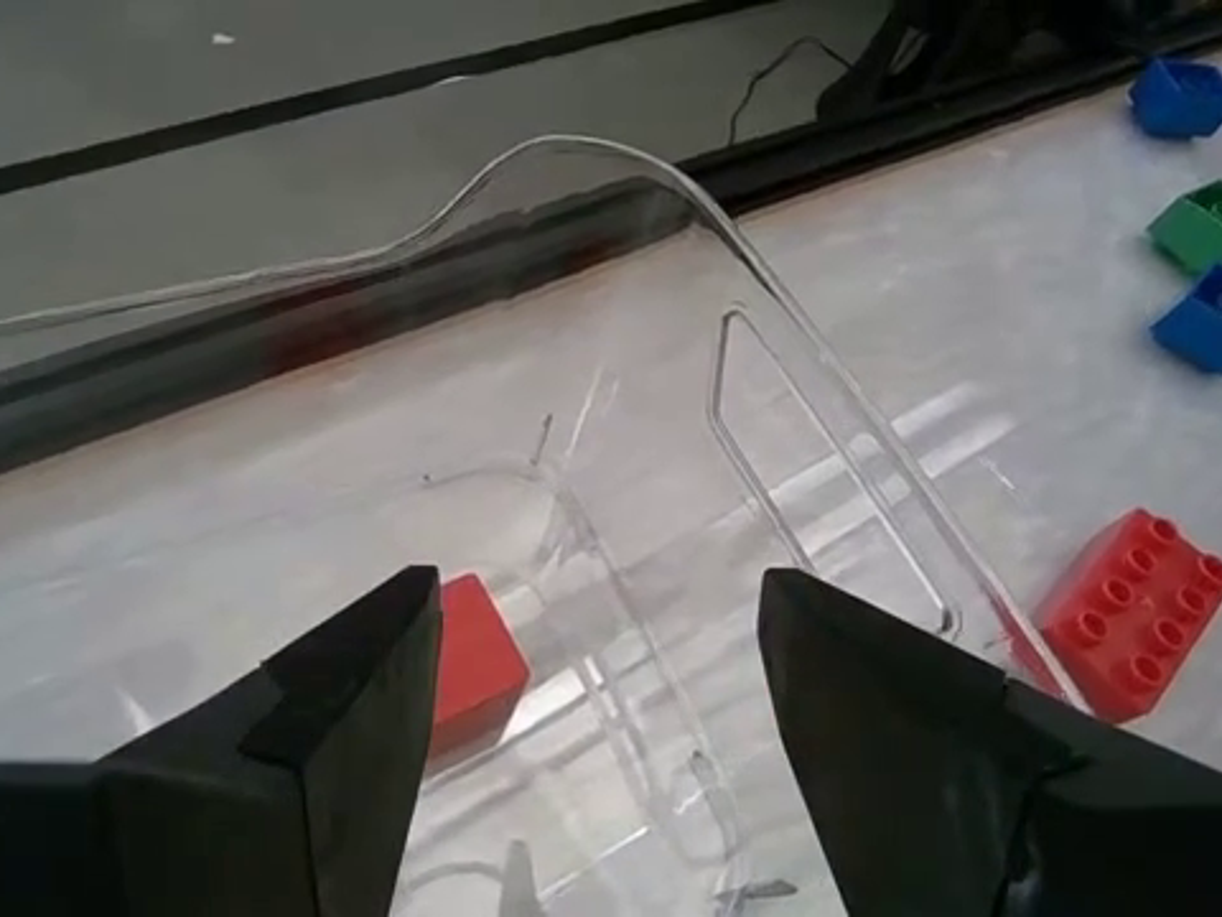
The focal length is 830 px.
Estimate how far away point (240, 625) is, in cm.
22.5
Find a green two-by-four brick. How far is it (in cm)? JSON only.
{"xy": [1215, 225], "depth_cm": 33.3}
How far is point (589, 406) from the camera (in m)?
0.279
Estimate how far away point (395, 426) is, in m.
0.266
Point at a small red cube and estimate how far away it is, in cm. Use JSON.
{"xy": [479, 661], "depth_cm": 18.5}
